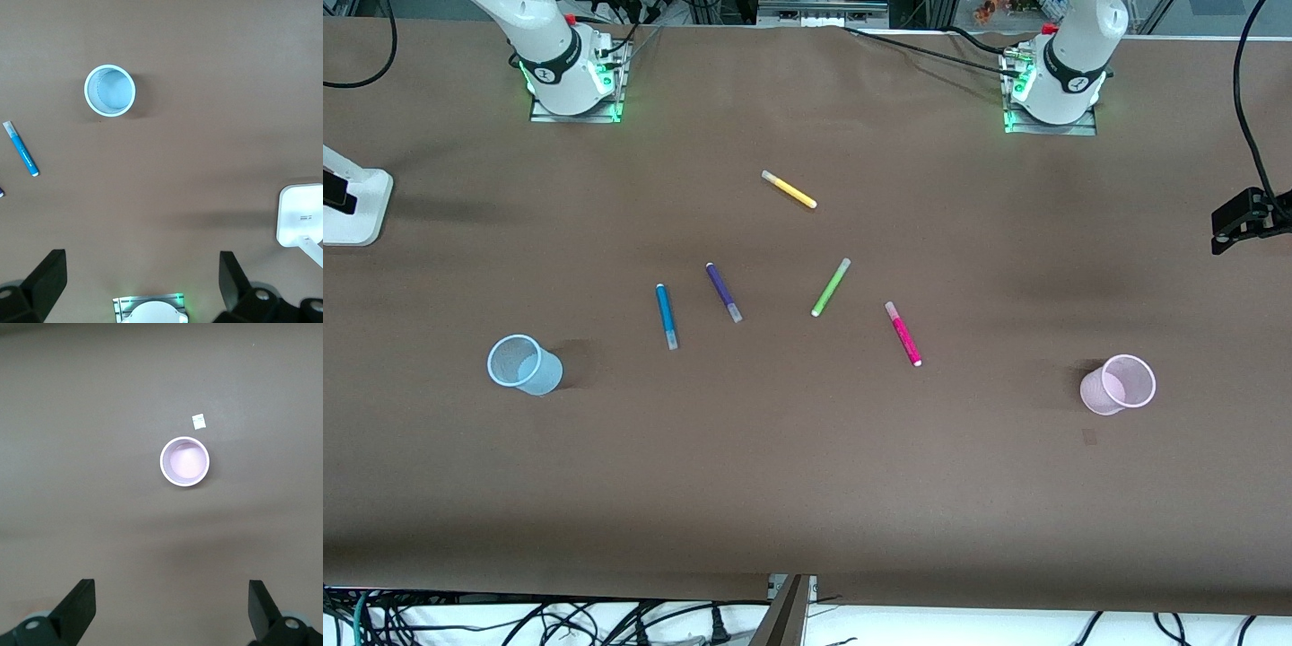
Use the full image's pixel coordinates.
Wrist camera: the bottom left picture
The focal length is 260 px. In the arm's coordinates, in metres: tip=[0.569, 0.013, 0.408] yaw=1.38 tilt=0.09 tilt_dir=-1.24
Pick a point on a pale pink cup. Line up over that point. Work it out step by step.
Pale pink cup: pixel (183, 462)
Where the gripper would land: (199, 490)
Offset right in the image ~ -0.032 m
Offset up in the image ~ 0.062 m
Image right, in the arm's axes = (cos(yaw), sin(yaw)) = (cos(1.38), sin(1.38)) = (0.190, 0.982)
Image up, in the arm's axes = (-sin(yaw), cos(yaw)) = (-0.982, 0.190)
Move = offset right * image right + offset up * image up = -0.032 * (0.190, 0.982) + 0.062 * (-0.982, 0.190) = (-0.067, -0.020) m
Target = tip + move = (0.569, 0.013) + (-0.067, -0.020) = (0.502, -0.007) m
Distance to move = sqrt((-0.067)**2 + (-0.020)**2) = 0.070 m
Lined up before the move (within 0.02 m)? 0.070 >= 0.02, so no
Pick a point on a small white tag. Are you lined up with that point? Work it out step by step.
Small white tag: pixel (199, 422)
Where the gripper would land: (199, 490)
Offset right in the image ~ 0.002 m
Offset up in the image ~ 0.146 m
Image right, in the arm's axes = (cos(yaw), sin(yaw)) = (cos(1.38), sin(1.38)) = (0.190, 0.982)
Image up, in the arm's axes = (-sin(yaw), cos(yaw)) = (-0.982, 0.190)
Move = offset right * image right + offset up * image up = 0.002 * (0.190, 0.982) + 0.146 * (-0.982, 0.190) = (-0.143, 0.030) m
Target = tip + move = (0.569, 0.013) + (-0.143, 0.030) = (0.426, 0.043) m
Distance to move = sqrt((-0.143)**2 + 0.030**2) = 0.146 m
Lined up (within 0.02 m)? 0.146 >= 0.02, so no
